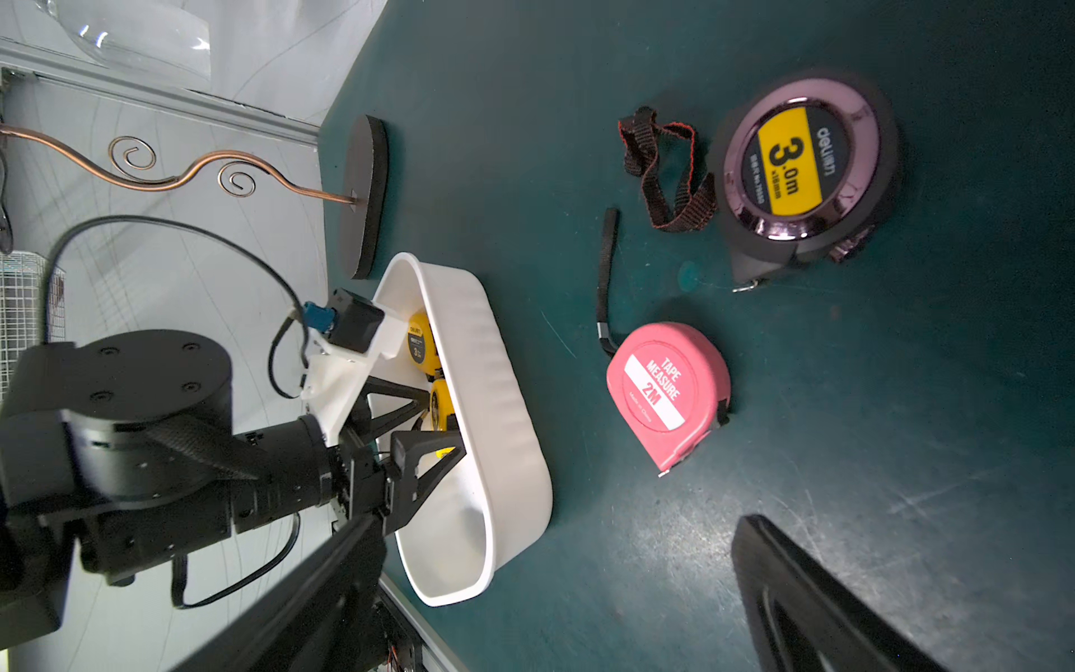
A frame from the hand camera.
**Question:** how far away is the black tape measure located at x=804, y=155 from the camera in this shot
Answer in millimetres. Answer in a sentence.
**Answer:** From the viewpoint of this photo, the black tape measure located at x=804, y=155 is 132 mm away.

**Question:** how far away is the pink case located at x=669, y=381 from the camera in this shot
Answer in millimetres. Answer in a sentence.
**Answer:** From the viewpoint of this photo, the pink case located at x=669, y=381 is 186 mm away.

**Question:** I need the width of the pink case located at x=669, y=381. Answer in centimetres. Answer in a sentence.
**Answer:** To grasp the pink case located at x=669, y=381, the gripper must open about 5.7 cm.

